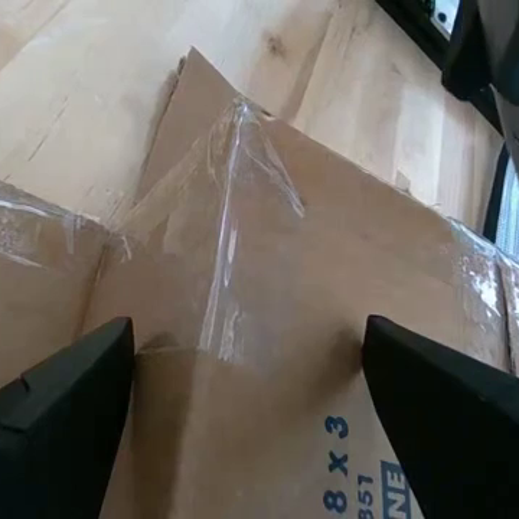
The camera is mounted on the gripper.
(1) Looking through the wrist camera, do I go up or down to face the brown cardboard box at (274, 247) head-on?
Solution: up
